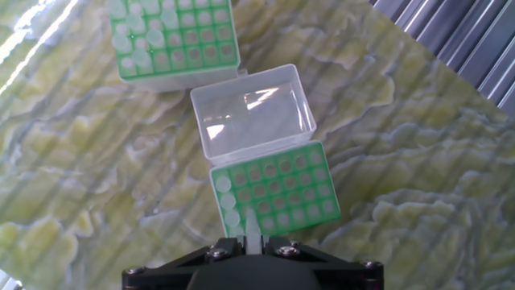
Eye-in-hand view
- What's the biggest dimension of the grid at x=278, y=184? Tell me briefly.
- At its longest, the grid at x=278, y=184 measures roughly 121 mm.
- What's the actual width across the grid at x=278, y=184? Tell me briefly.
- For the grid at x=278, y=184, the width is 82 mm.
